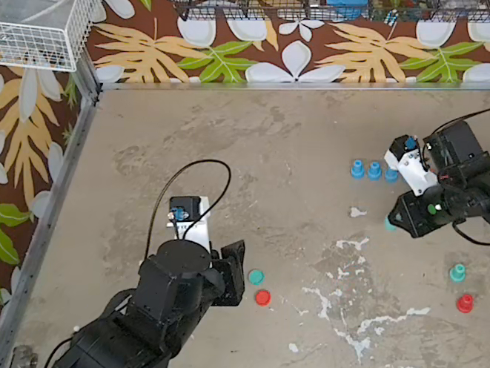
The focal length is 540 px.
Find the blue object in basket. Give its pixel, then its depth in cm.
(348, 1), 96.5 cm
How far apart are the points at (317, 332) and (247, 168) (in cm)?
36.0
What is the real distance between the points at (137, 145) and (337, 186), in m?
0.43
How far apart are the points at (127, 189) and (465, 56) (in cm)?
77.7
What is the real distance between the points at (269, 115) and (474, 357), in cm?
62.5
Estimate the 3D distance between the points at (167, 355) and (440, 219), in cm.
40.8
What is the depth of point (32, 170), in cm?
103.5
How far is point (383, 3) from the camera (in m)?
1.08
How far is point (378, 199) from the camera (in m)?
1.06
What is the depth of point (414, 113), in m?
1.19
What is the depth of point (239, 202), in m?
1.04
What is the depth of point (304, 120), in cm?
116.7
